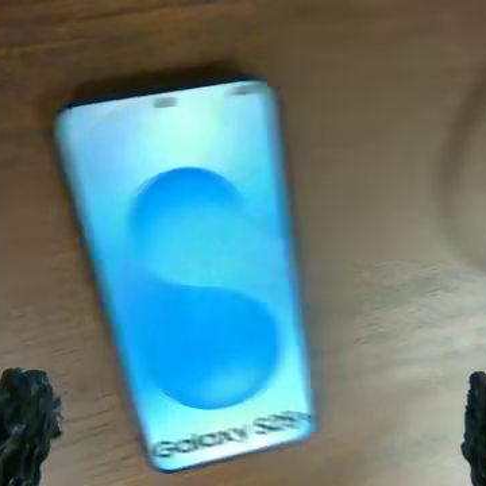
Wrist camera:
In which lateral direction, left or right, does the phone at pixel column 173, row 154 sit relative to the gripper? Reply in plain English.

In the photo, the phone is found to the left of the gripper.

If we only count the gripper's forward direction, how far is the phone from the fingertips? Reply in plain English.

Along the tool axis, the phone sits beyond the tool tip by 0.083 m.

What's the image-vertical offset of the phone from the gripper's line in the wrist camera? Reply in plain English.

To line the gripper up with the phone in its own frame, it must move 0.032 m up.

